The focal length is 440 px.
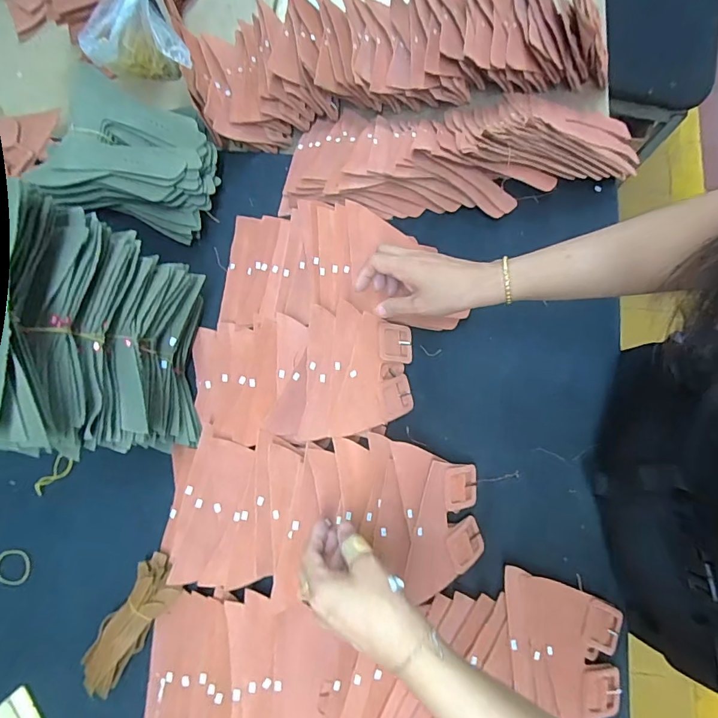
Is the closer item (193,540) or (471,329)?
(193,540)

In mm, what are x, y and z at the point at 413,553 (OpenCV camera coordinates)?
(58, 206, 468)

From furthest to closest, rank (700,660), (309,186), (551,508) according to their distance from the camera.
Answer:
1. (309,186)
2. (551,508)
3. (700,660)

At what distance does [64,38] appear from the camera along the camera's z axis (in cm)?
65.8

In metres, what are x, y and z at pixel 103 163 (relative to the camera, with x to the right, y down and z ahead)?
(-0.299, -0.229, 0.517)

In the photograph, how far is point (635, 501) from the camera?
0.405 meters

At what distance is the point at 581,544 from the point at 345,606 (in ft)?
1.052

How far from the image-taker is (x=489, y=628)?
1.517 feet

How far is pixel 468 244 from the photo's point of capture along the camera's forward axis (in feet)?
1.922

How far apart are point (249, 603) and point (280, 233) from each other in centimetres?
43.9

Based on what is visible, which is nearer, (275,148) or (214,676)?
(214,676)

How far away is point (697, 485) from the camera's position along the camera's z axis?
0.320 metres

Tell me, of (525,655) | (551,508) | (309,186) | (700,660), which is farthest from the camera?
(309,186)

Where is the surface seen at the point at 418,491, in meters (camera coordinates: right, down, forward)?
(0.063, 0.140, 0.468)

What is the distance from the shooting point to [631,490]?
40.6cm

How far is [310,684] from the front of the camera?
45.7 centimetres

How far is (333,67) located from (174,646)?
2.401 feet

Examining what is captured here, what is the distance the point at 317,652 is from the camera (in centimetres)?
45.8

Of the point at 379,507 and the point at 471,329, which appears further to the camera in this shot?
the point at 471,329

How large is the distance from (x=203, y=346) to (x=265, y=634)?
1.094 ft

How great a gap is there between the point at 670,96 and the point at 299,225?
906mm

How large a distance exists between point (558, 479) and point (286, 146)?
57.8cm

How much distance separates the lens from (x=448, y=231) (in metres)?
0.584
